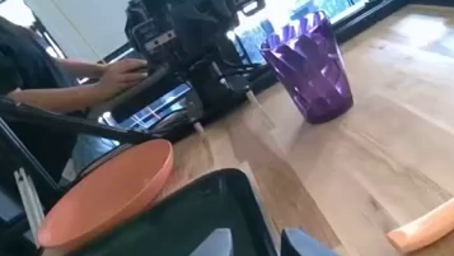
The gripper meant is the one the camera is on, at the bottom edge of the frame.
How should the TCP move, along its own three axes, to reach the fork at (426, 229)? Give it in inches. It's 5.1 inches right, 3.1 inches down and 6.1 inches forward in the gripper's frame.
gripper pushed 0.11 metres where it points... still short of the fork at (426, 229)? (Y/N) Y
